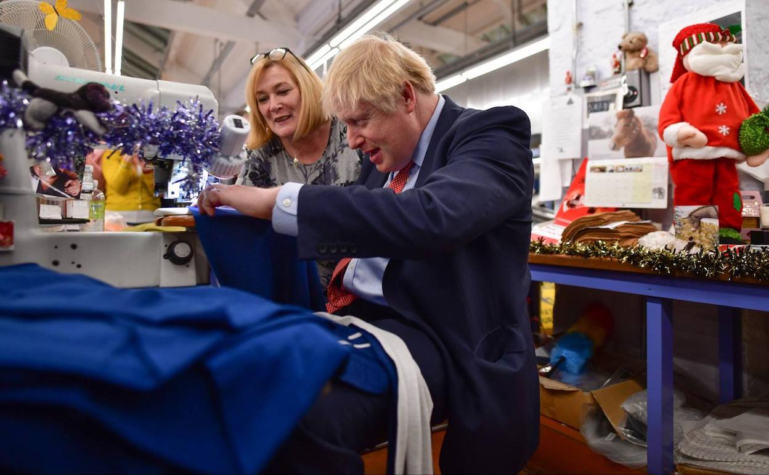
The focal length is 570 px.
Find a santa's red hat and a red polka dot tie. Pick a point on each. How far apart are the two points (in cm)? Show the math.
Santa's red hat: at (695, 40), depth ≈ 189.2 cm
Red polka dot tie: at (338, 271), depth ≈ 126.2 cm
Offset in the image plane ≈ 134.7 cm
Depth offset = 189.2 - 126.2 = 63.0 cm
Straight-line distance = √(offset in the image plane² + depth offset²) = √(134.7² + 63.0²) = 148.7 cm
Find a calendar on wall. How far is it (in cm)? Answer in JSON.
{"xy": [627, 183], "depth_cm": 220.9}
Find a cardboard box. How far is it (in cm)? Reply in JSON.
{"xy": [582, 400], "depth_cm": 189.5}
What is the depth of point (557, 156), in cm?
258.2
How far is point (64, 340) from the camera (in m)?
0.730
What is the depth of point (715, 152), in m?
1.853
